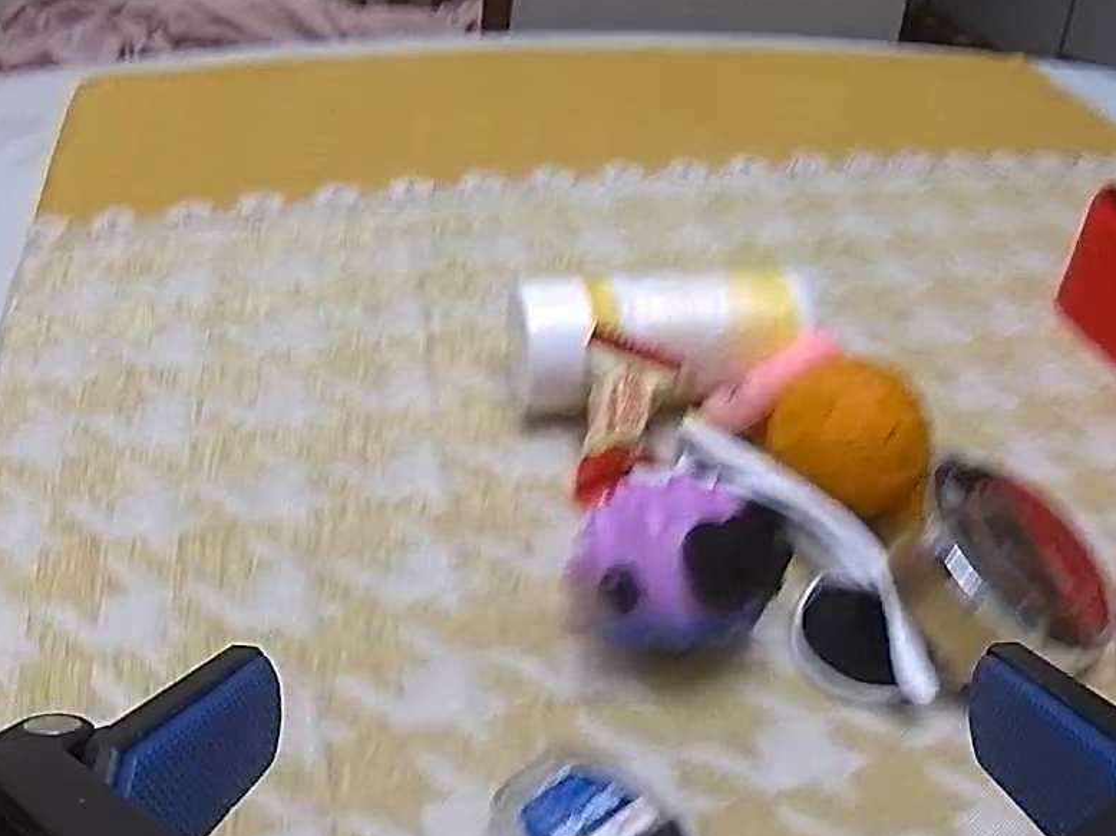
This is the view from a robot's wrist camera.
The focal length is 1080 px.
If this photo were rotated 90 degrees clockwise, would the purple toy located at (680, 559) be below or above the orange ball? Above
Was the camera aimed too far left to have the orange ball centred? Yes
